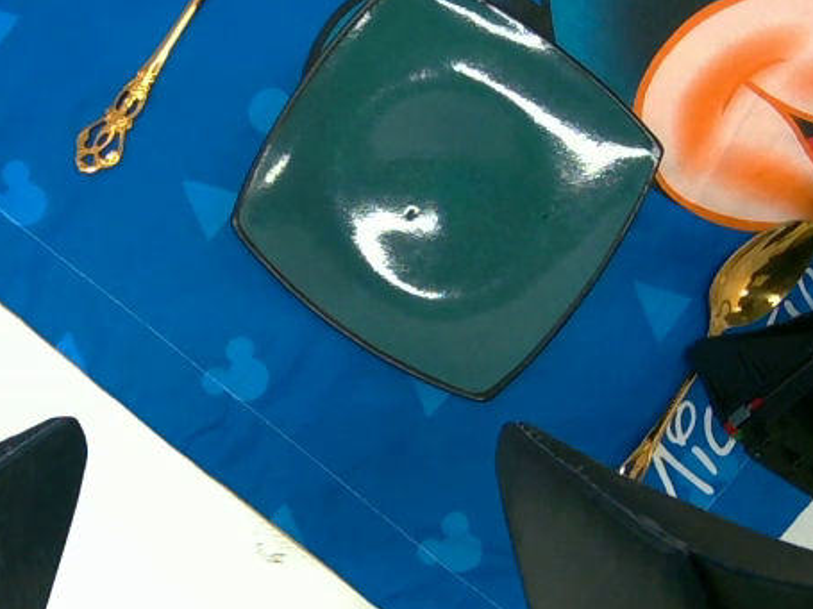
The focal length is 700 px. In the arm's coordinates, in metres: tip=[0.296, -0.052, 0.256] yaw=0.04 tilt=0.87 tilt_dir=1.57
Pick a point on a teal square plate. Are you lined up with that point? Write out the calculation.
Teal square plate: pixel (449, 181)
Spot straight below the gripper: (289, 374)
Gap right in the picture ~ 0.084 m
Gap up in the picture ~ 0.105 m
Picture right, in the arm's axes = (cos(yaw), sin(yaw)) = (cos(0.04), sin(0.04)) = (0.999, 0.040)
Picture up, in the arm's axes = (-sin(yaw), cos(yaw)) = (-0.040, 0.999)
Move = gap right * picture right + gap up * picture up = 0.084 * (0.999, 0.040) + 0.105 * (-0.040, 0.999) = (0.080, 0.108) m
New position = tip + move = (0.296, -0.052) + (0.080, 0.108) = (0.376, 0.056) m
Distance to move = sqrt(0.080**2 + 0.108**2) = 0.134 m
Lined up (within 0.02 m)? 0.134 >= 0.02, so no
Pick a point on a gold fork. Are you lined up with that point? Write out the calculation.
Gold fork: pixel (95, 136)
Spot straight below the gripper: (289, 374)
Gap right in the picture ~ -0.106 m
Gap up in the picture ~ 0.130 m
Picture right, in the arm's axes = (cos(yaw), sin(yaw)) = (cos(0.04), sin(0.04)) = (0.999, 0.040)
Picture up, in the arm's axes = (-sin(yaw), cos(yaw)) = (-0.040, 0.999)
Move = gap right * picture right + gap up * picture up = -0.106 * (0.999, 0.040) + 0.130 * (-0.040, 0.999) = (-0.111, 0.126) m
New position = tip + move = (0.296, -0.052) + (-0.111, 0.126) = (0.185, 0.074) m
Distance to move = sqrt((-0.111)**2 + 0.126**2) = 0.168 m
Lined up (within 0.02 m)? 0.168 >= 0.02, so no
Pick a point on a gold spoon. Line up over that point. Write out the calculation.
Gold spoon: pixel (765, 268)
Spot straight below the gripper: (289, 374)
Gap right in the picture ~ 0.252 m
Gap up in the picture ~ 0.058 m
Picture right, in the arm's axes = (cos(yaw), sin(yaw)) = (cos(0.04), sin(0.04)) = (0.999, 0.040)
Picture up, in the arm's axes = (-sin(yaw), cos(yaw)) = (-0.040, 0.999)
Move = gap right * picture right + gap up * picture up = 0.252 * (0.999, 0.040) + 0.058 * (-0.040, 0.999) = (0.249, 0.068) m
New position = tip + move = (0.296, -0.052) + (0.249, 0.068) = (0.545, 0.016) m
Distance to move = sqrt(0.249**2 + 0.068**2) = 0.258 m
Already lined up (within 0.02 m)? 0.258 >= 0.02, so no
